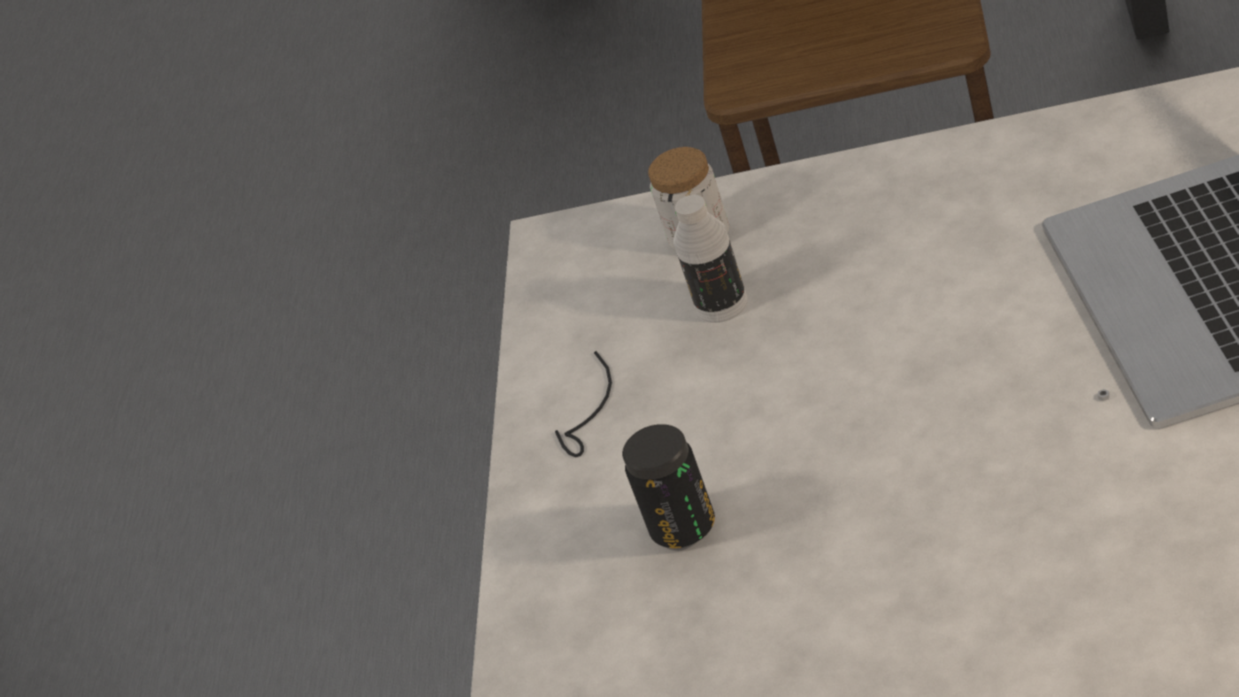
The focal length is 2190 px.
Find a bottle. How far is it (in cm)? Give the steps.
Position in the image: (708, 262)
Endpoints: (682, 266), (732, 249)
Span in pixels = sqrt((732 - 682)**2 + (266 - 249)**2) = 53 px
True span ~ 5.3 cm
Depth = focal length * true span / span in pixels = 2190 * 5.3 / 53 = 219.0 cm
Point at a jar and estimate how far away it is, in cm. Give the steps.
Position in the image: (667, 486)
Endpoints: (646, 426), (688, 545)
Span in pixels = sqrt((688 - 646)**2 + (545 - 426)**2) = 126 px
True span ~ 11.7 cm
Depth = focal length * true span / span in pixels = 2190 * 11.7 / 126 = 203.4 cm
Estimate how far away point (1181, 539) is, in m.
1.849
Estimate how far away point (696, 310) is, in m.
2.229
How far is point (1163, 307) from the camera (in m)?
2.044
